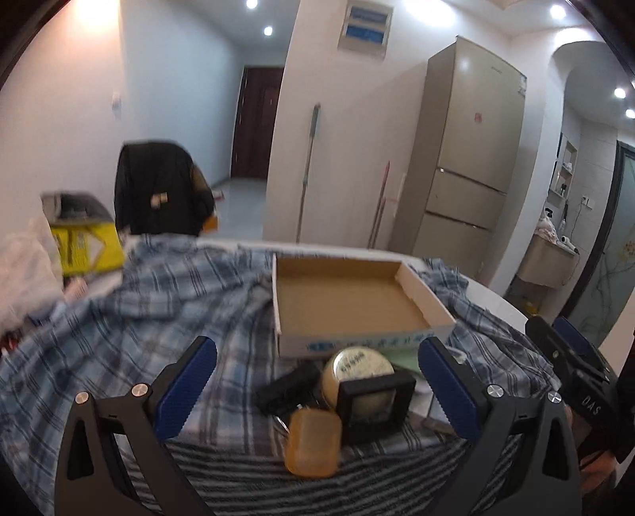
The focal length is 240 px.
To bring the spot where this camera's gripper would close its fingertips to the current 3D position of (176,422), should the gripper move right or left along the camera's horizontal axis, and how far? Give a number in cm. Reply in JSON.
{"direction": "left", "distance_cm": 4.9}

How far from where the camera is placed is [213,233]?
2160mm

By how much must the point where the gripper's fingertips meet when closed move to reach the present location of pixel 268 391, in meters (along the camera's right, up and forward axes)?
(-0.044, -0.076, 0.066)

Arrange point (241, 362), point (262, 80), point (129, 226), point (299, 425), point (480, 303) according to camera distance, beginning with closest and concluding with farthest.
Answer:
point (299, 425), point (241, 362), point (480, 303), point (129, 226), point (262, 80)

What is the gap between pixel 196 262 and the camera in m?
0.379

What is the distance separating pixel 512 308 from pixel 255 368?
23.25 inches

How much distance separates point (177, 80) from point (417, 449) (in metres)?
2.972

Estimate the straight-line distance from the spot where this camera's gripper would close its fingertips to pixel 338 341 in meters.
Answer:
0.134

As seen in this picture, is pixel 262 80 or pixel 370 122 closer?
pixel 370 122

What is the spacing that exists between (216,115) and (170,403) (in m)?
3.834

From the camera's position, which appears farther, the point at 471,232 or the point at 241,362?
the point at 471,232

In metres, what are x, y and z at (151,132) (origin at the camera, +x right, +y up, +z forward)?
(-1.534, 1.250, 1.604)

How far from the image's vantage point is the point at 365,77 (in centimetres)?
121.8

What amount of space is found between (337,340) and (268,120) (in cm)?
425.1

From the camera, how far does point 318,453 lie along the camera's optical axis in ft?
0.489

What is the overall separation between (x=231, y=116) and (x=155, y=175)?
309.4cm

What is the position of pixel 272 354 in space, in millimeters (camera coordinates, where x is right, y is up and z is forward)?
(-53, -102, 273)

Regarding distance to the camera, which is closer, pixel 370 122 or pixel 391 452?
pixel 391 452

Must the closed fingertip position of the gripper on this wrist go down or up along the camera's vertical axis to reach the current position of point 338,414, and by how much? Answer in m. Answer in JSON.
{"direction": "down", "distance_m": 0.090}

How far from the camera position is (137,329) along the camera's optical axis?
0.249 meters

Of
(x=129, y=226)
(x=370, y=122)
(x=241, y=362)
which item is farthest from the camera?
(x=370, y=122)

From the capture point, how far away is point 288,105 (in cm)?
133.9

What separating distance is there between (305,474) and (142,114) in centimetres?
243.7

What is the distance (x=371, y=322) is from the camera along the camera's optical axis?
34.6 cm

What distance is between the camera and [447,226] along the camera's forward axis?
1.218 m

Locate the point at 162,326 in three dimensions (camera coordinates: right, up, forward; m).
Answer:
(-0.203, -0.076, 0.266)

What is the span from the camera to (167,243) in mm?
425
